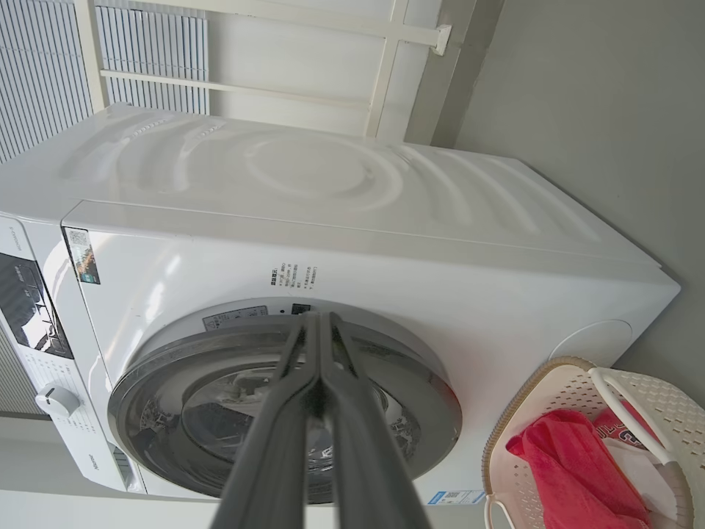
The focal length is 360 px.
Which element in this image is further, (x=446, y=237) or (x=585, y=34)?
(x=585, y=34)

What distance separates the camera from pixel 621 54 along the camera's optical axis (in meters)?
0.61

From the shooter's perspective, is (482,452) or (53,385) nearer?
(53,385)

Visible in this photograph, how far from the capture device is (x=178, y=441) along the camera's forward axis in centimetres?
48.3

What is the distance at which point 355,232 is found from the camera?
416 millimetres

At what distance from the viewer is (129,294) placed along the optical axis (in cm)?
36.8

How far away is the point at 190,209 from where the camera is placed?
0.39m

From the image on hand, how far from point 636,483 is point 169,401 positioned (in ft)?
1.82

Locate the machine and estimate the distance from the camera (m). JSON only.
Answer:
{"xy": [352, 213], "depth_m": 0.452}

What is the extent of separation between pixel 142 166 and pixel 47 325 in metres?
0.23

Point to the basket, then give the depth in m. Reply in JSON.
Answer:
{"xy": [684, 426], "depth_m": 0.357}

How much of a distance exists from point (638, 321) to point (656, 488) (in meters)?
0.19

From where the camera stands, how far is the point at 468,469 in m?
0.62

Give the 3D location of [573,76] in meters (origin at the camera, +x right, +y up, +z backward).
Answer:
(0.397, 0.338, -0.715)

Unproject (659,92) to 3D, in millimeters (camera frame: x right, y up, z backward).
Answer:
(418, 233, -541)

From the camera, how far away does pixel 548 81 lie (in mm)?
783

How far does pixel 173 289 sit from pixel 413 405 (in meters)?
0.32

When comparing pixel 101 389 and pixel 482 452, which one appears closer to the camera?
pixel 101 389

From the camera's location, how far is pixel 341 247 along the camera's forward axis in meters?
0.38
